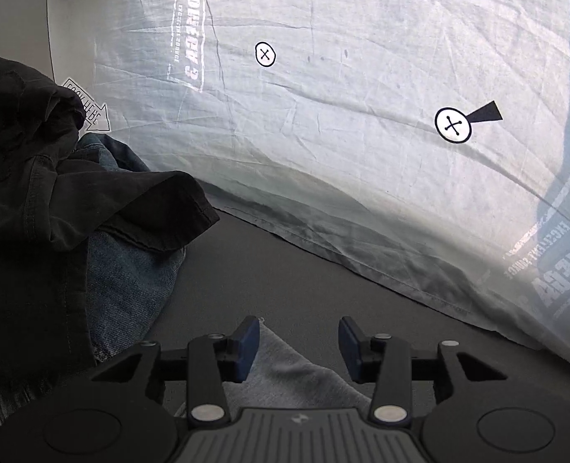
**Question:** Work out how far the printed sheet near [361, 94] is from the camera's viewpoint. I need it in inches. A rough figure will do.
**Answer:** 9

**Question:** Can you tell if the grey garment near [295, 368] is more than 20 inches away from the camera? Yes or no?
**Answer:** no

**Question:** Please report the distance between the lens and the spot at [264, 339]. I need it in inches. A rough figure will do.
**Answer:** 9

